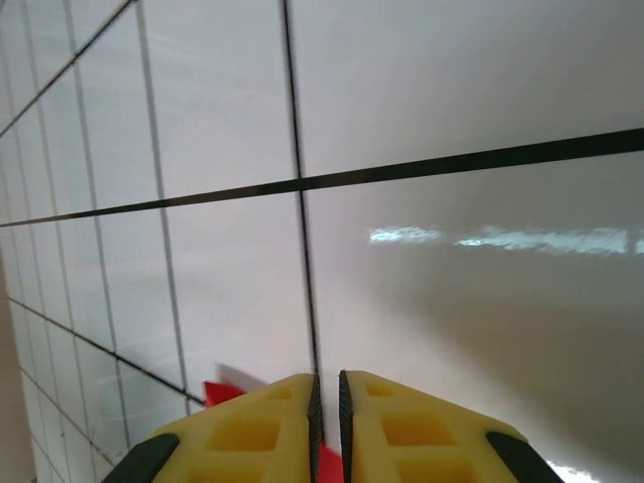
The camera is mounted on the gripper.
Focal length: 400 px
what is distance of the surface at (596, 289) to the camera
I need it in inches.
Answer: 3.1 in
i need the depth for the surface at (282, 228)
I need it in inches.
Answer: 5.5 in
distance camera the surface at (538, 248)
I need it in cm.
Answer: 8.4 cm
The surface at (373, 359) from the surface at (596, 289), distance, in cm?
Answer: 6.2 cm
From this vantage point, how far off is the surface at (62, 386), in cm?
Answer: 40.1 cm
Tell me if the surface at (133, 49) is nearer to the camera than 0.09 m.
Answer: no
